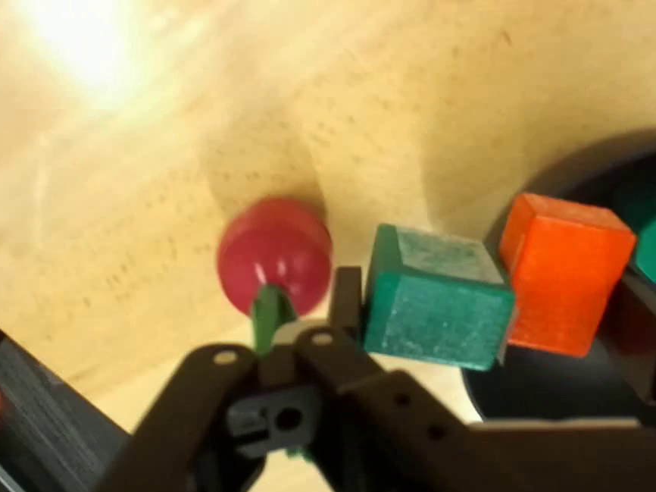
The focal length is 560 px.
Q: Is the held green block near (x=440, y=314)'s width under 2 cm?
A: No.
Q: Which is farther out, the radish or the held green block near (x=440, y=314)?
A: The radish.
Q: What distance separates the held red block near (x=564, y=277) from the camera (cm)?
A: Around 15.0 cm.
